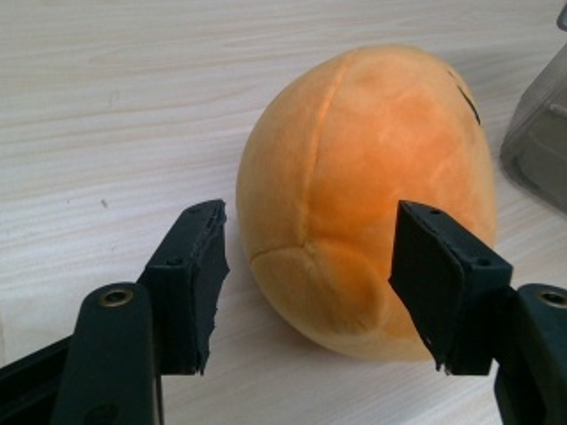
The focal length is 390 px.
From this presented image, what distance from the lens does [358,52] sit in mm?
156

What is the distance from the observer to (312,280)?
12.3 centimetres

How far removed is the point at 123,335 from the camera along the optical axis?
2.38 inches

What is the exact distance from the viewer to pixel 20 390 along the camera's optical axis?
0.062 m

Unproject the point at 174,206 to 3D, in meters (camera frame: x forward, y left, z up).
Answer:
(0.222, 0.063, 0.004)

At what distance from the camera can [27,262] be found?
0.620ft

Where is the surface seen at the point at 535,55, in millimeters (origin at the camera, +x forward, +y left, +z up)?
(395, -259, 161)

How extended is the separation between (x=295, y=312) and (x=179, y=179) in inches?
5.10

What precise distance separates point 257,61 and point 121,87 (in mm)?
105

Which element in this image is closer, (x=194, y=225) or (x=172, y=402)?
(x=194, y=225)

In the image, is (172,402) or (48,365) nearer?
(48,365)

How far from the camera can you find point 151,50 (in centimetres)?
28.3

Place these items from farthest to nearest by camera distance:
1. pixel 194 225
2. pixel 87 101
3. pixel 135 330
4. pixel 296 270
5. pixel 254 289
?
pixel 87 101 > pixel 254 289 > pixel 296 270 > pixel 194 225 > pixel 135 330

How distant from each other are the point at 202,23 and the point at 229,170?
0.482ft

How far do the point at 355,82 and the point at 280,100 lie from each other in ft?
0.094

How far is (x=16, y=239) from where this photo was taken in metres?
0.193

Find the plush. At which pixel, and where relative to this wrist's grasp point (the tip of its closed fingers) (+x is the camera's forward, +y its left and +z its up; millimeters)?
(362, 177), offset (9, -17, 18)

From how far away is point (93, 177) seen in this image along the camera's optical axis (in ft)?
0.724
